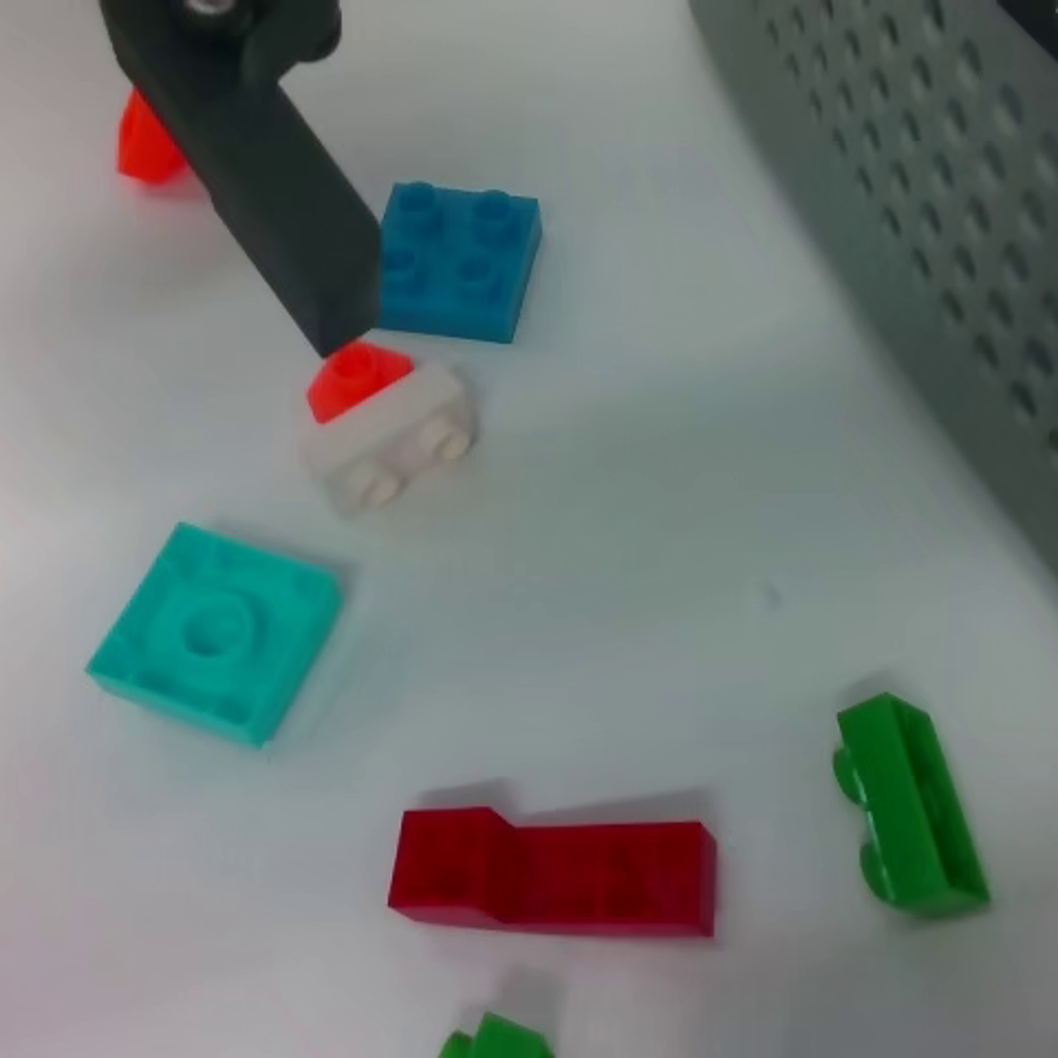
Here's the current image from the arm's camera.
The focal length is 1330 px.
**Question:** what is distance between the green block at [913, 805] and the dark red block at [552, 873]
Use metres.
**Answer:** It's about 0.056 m.

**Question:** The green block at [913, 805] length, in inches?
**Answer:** Approximately 1.3 in.

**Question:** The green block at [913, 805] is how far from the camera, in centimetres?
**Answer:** Depth: 20.1 cm.

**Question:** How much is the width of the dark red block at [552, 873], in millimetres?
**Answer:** Around 16 mm, I'd say.

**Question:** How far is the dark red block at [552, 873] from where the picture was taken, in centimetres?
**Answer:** Looks like 20.6 cm.

